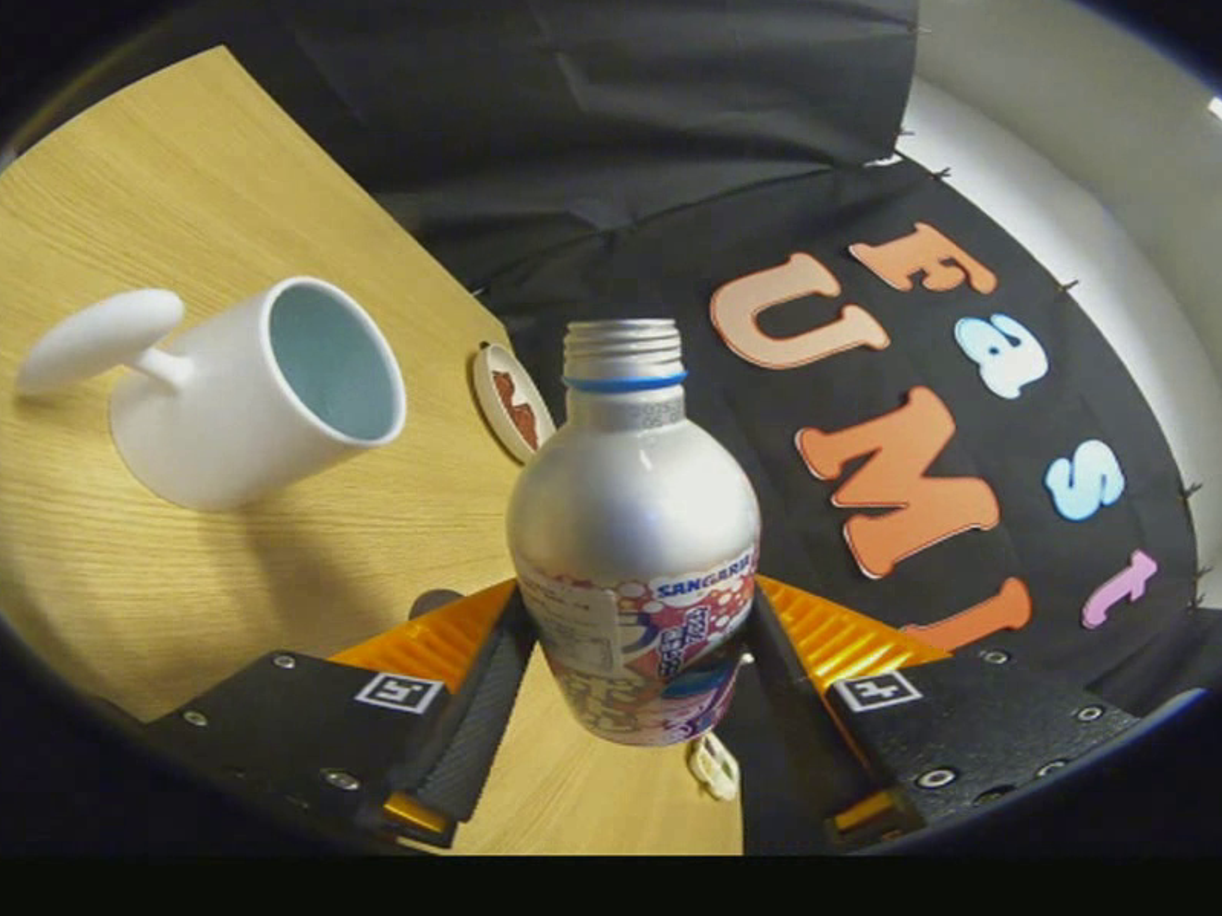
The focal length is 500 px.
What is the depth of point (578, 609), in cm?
10.7
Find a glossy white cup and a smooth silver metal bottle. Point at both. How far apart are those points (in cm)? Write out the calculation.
Glossy white cup: pixel (254, 398), depth: about 11.8 cm
Smooth silver metal bottle: pixel (633, 557), depth: about 10.1 cm
Offset across the image: about 11.8 cm
Depth offset = 11.8 - 10.1 = 1.7 cm
Distance = sqrt(offset across the image^2 + depth offset^2) = sqrt(11.8^2 + 1.7^2) = 11.9 cm
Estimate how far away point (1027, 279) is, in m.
0.809
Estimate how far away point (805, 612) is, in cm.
11.6
